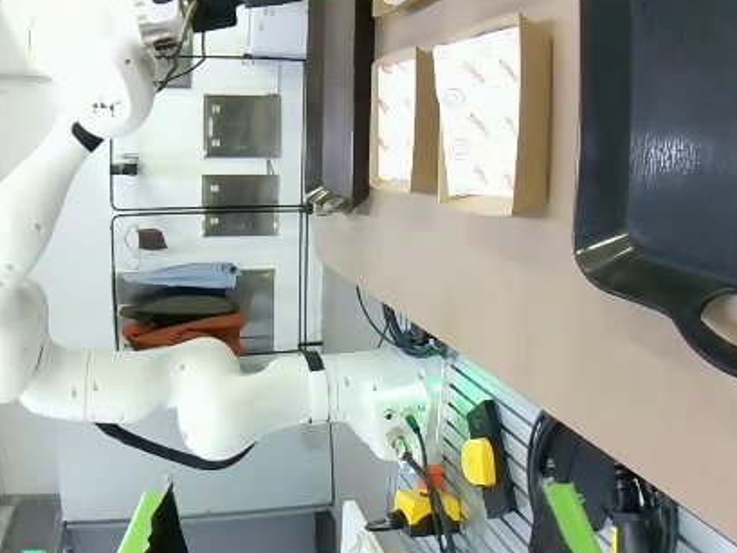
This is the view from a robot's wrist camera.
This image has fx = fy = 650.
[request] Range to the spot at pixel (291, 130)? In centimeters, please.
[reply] approx. 431.4 cm
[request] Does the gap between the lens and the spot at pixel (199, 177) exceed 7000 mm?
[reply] no
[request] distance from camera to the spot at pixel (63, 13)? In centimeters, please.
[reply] approx. 63.0 cm
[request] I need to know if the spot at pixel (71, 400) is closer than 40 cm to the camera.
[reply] no
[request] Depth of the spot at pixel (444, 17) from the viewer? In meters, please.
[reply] approx. 0.595 m
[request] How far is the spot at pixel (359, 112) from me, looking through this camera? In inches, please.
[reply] approx. 32.4 in
